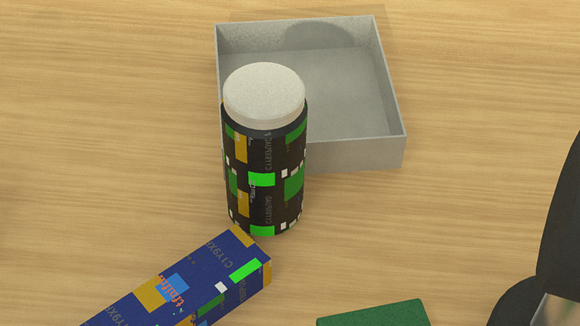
In this image, the depth of the jar at (264,147) is roughly 23 inches.
The distance between the lens and the surface at (310,109) is 31 inches.
The camera sees the tray at (331,83) at a depth of 31 inches.
Straight-line distance, the tray at (331,83) to the jar at (264,147): 9 inches.
Looking at the surface at (265,10) and the surface at (289,158), the camera sits closer to the surface at (289,158).
